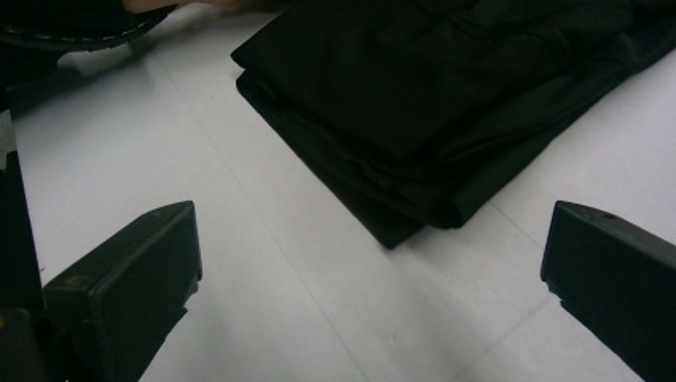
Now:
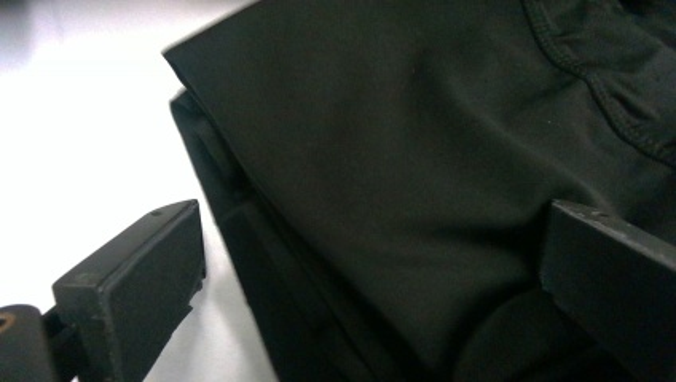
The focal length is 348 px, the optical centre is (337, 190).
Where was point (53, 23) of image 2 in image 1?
[163, 71]
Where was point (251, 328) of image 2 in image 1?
[305, 171]
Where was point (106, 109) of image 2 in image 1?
[203, 101]
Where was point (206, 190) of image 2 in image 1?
[267, 120]
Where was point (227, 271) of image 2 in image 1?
[287, 151]
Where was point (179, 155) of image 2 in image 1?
[248, 111]
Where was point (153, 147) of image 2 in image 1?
[234, 111]
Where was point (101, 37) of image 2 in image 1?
[190, 71]
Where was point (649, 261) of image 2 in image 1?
[473, 73]
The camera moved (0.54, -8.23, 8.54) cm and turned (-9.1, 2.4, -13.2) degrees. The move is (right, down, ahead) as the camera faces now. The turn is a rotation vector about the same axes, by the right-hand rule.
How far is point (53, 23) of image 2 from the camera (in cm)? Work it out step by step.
Same point in image 1: (163, 71)
Lens distortion: small
With the camera's turn undone = (163, 71) rotated by (9.1, -2.4, 13.2) degrees = (171, -42)
Parallax in x = 171 - 53 = 118 px
Pixels from centre = 171 - 337 = -166 px
Depth = (focal length · move right - pixels from centre · move ahead) / parallax = (348 · 0.54 - (-166) · 8.54) / 118 = (187.92 - (-1417.64)) / 118 = 1605.56 / 118 = 13.6 cm
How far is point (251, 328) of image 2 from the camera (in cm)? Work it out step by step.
Same point in image 1: (305, 171)
Lens distortion: small
With the camera's turn undone = (305, 171) rotated by (9.1, -2.4, 13.2) degrees = (301, 106)
Parallax in y = 106 - 328 = -222 px
Pixels from centre = 106 - 190 = -84 px
Depth = (focal length · move down - pixels from centre · move ahead) / parallax = (348 · (-8.23) - (-84) · 8.54) / (-222) = (-2864.04 - (-717.36)) / (-222) = -2146.68 / (-222) = 9.7 cm
